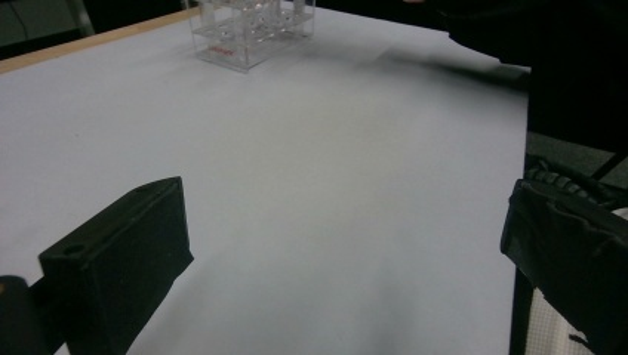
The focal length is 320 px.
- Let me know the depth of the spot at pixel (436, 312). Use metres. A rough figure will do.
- Approximately 0.17 metres.
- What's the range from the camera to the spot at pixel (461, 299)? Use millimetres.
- Approximately 172 millimetres.
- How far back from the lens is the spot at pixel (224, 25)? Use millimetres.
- Approximately 371 millimetres.
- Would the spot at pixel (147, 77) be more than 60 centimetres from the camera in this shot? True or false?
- False.
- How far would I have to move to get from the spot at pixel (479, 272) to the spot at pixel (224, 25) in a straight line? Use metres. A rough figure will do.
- Approximately 0.36 metres.
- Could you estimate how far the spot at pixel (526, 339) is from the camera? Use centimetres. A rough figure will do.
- Approximately 16 centimetres.
